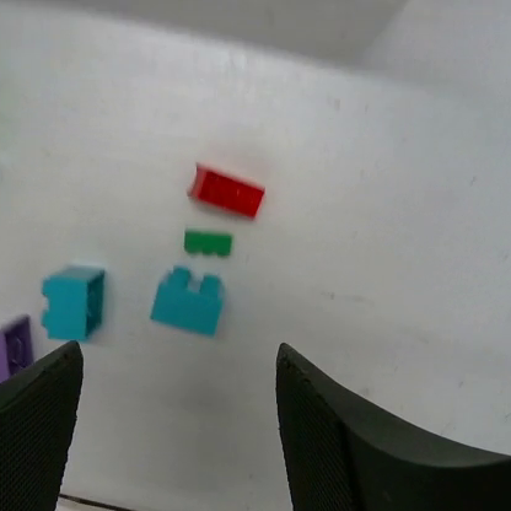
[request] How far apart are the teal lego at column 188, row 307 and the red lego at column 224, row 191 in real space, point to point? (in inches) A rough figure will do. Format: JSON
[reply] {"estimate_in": 2}
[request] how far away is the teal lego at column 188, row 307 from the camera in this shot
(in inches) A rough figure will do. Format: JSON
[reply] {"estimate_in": 9}
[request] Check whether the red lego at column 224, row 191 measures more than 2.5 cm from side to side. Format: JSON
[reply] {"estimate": false}
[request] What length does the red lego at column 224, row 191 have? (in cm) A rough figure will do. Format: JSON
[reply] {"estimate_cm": 3}
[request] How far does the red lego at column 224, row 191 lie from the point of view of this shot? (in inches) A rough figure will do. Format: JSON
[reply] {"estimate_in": 9}
